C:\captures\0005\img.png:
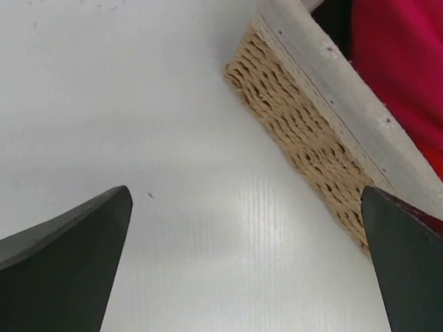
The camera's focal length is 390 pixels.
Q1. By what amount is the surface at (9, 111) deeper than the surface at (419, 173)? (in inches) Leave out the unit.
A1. 6.2

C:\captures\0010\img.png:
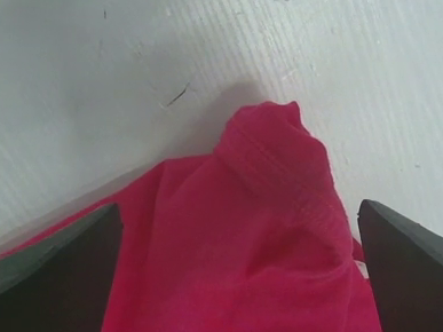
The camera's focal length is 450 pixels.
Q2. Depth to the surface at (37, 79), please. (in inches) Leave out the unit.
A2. 7.6

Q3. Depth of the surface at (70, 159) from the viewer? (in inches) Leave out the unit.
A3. 8.1

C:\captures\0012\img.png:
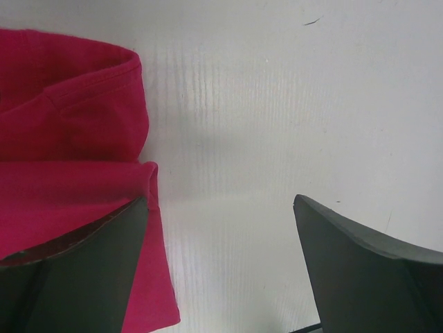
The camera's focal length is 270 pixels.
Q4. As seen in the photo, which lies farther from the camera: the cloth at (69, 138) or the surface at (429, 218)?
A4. surface at (429, 218)

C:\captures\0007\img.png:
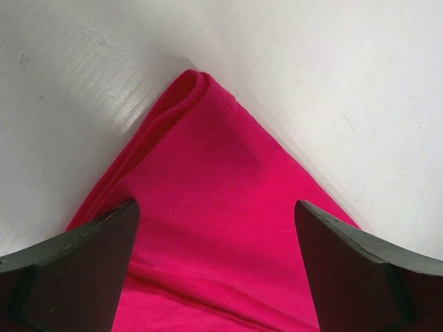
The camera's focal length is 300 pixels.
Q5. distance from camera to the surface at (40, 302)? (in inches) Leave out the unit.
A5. 2.7

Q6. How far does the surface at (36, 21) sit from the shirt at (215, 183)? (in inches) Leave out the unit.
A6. 4.2

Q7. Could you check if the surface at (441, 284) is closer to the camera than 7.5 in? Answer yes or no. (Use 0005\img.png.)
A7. Yes

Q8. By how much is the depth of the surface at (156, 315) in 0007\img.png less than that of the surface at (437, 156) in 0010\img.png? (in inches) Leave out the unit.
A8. 2.4

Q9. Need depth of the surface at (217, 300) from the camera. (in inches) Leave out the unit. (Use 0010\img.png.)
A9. 8.7

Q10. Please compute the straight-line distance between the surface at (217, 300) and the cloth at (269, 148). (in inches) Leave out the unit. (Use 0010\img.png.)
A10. 3.4

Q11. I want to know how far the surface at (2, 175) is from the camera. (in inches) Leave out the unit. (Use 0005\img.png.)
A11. 13.9

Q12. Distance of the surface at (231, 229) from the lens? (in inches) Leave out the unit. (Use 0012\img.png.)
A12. 9.9

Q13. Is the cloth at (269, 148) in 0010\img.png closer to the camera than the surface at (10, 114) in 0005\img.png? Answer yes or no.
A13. Yes

